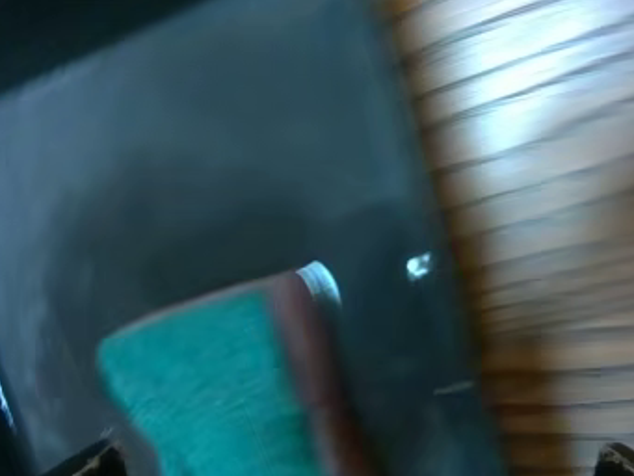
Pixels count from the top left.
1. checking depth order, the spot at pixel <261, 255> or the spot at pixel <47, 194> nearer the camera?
The spot at pixel <261, 255>.
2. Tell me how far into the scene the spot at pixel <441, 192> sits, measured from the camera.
It's 15.4 cm away.
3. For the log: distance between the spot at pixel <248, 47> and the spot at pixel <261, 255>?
That's roughly 5.8 cm.
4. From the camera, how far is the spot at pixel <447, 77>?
Somewhere near 14.9 cm.
